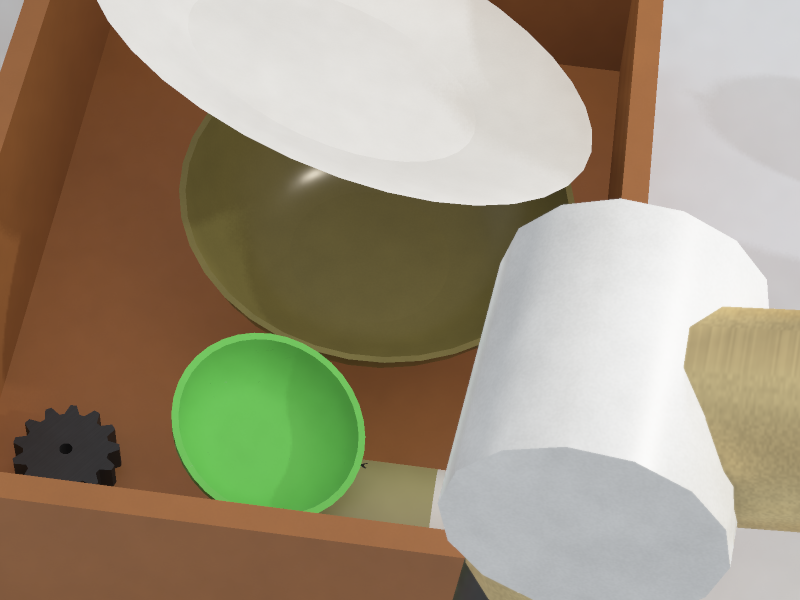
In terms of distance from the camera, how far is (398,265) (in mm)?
1063

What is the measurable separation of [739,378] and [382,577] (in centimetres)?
36.3

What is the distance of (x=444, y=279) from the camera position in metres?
1.06

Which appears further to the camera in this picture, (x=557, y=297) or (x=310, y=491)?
(x=310, y=491)

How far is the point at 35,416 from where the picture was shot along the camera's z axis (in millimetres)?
1035

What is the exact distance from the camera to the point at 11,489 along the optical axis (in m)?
0.87

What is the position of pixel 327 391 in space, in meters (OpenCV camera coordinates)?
(-0.031, 0.040, 0.953)

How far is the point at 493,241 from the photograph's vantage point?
1.07 m

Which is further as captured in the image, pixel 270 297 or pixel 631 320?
pixel 270 297

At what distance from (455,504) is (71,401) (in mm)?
516

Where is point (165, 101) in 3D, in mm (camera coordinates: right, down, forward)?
(-124, -105, 1162)

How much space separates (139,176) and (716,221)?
0.30m

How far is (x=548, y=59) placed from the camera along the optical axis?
1.08 m

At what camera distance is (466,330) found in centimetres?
102.8

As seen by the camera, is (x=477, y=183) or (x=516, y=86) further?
(x=516, y=86)

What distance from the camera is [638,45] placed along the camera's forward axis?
1036mm

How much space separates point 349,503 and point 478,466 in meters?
0.41
